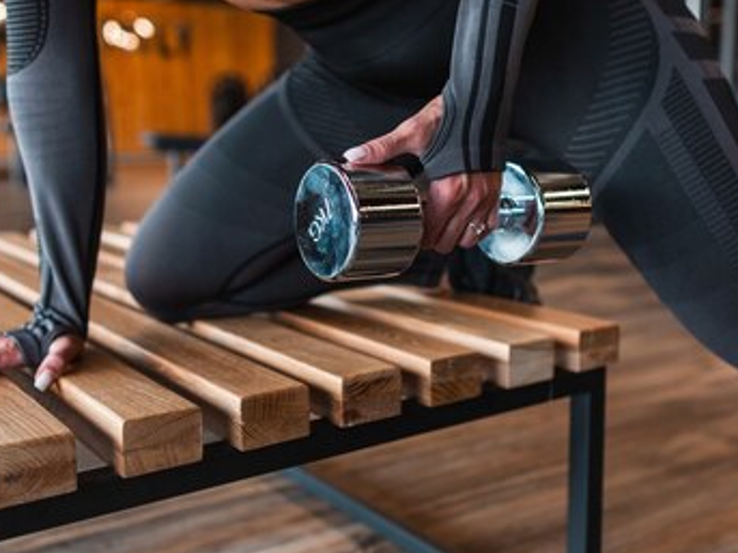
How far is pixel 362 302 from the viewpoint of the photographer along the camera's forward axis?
4.25ft

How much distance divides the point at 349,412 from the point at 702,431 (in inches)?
51.2

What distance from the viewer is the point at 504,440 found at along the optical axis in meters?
1.91

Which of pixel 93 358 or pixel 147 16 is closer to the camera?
pixel 93 358

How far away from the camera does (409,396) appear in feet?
3.23

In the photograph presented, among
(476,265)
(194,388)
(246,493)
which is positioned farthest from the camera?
(246,493)

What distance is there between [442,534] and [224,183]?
2.19ft

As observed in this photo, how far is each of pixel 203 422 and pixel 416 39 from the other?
471 millimetres

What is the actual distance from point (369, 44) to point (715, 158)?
15.4 inches

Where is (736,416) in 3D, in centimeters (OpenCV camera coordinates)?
(81, 31, 206)

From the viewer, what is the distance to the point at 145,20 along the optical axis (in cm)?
1324

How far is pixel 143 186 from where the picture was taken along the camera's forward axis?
317 inches

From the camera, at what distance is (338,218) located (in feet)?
2.43

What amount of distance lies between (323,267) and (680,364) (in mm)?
1895

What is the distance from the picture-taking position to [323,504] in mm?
1614

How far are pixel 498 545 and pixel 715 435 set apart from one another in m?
0.71

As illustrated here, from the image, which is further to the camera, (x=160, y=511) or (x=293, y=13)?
(x=160, y=511)

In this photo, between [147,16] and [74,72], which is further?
[147,16]

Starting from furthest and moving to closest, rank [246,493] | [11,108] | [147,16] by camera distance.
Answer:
[147,16]
[246,493]
[11,108]

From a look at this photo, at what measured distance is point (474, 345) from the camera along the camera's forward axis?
1.02 m

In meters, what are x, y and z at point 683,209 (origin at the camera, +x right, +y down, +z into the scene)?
(0.31, -0.07, 0.93)

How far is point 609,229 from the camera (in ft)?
3.32

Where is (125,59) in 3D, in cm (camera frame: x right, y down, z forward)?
(-380, -340, 1453)
